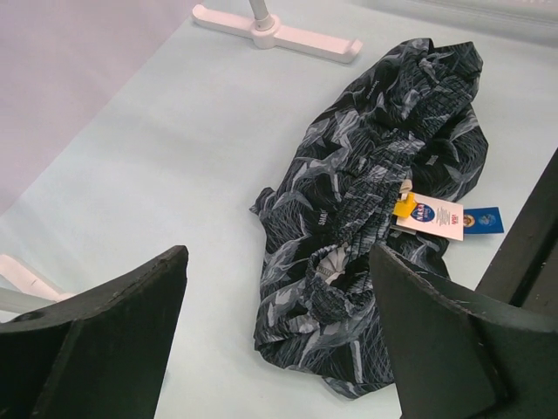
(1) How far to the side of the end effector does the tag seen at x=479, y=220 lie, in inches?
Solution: Right: 8.8 in.
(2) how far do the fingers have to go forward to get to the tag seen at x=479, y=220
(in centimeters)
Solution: ~14.5 cm.
